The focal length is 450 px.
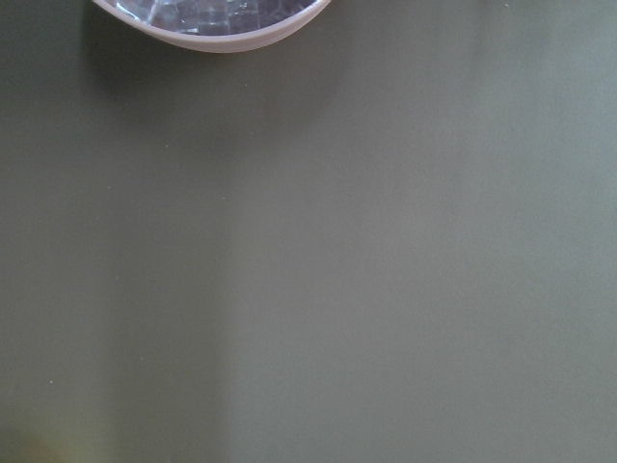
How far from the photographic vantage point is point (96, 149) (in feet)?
1.098

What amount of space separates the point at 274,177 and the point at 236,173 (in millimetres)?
29

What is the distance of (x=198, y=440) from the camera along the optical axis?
347mm

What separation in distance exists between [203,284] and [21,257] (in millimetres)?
138

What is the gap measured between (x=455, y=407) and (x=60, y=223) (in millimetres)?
338

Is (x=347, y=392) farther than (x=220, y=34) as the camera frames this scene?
Yes

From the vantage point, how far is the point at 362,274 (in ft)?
1.139

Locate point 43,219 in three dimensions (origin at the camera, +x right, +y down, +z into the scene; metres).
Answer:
(-0.200, -0.008, 0.335)

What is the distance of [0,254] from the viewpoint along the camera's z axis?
334 mm

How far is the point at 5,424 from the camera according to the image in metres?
0.340

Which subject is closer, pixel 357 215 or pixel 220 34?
pixel 220 34

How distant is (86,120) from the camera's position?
1.093 ft

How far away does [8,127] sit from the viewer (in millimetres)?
331

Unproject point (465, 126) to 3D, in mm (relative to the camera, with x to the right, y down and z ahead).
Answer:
(121, -80, 346)

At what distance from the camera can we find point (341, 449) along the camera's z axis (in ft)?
1.155

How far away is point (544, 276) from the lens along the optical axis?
354 mm

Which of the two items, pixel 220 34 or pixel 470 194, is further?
pixel 470 194

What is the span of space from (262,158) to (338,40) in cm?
10.7

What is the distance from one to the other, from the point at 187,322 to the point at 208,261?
5.0cm

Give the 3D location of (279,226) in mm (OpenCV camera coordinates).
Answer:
(-24, -3, 343)
